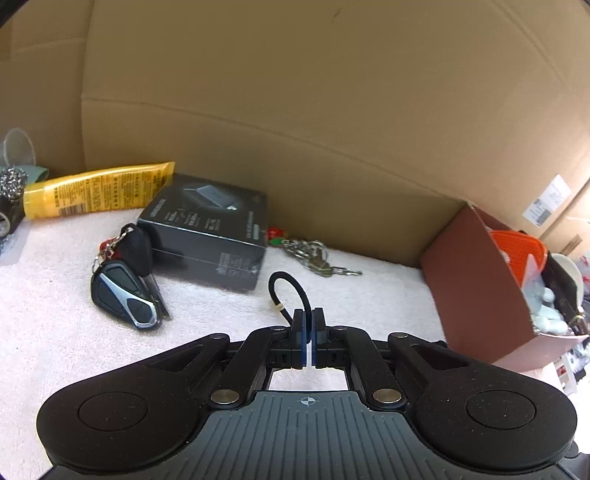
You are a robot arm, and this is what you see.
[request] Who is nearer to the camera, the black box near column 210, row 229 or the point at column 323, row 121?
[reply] black box near column 210, row 229
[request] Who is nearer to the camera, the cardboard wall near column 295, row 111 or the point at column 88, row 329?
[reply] point at column 88, row 329
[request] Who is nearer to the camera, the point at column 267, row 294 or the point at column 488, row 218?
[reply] point at column 267, row 294
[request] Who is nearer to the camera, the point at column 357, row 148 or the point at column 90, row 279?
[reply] point at column 90, row 279
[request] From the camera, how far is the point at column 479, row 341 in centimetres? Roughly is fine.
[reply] 23
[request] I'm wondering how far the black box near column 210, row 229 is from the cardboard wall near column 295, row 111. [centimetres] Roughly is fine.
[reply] 12
